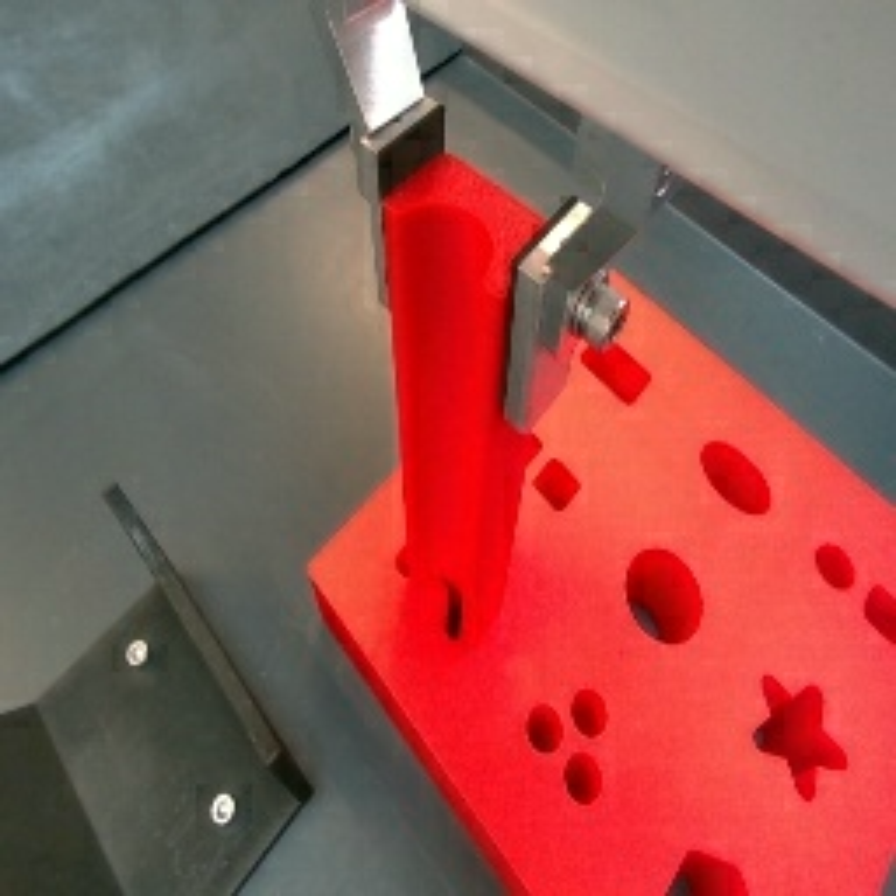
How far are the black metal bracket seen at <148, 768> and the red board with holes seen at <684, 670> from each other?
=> 9.7 inches.
